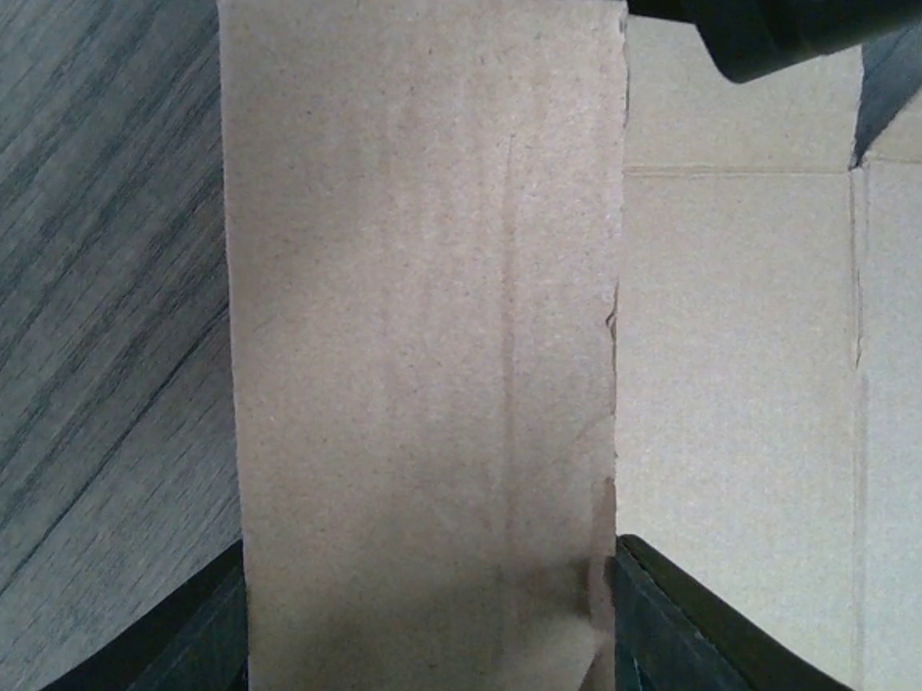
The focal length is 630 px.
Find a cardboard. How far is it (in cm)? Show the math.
Pixel: (423, 146)
Endpoints: (234, 354), (612, 354)
Size in pixels = 612 - 234 = 378 px
Real size: about 4.5 cm
Distance = focal length * real size / size in pixels = 630 * 4.5 / 378 = 7.5 cm
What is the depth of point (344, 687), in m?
0.08
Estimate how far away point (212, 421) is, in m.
0.17
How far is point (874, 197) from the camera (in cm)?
16.8
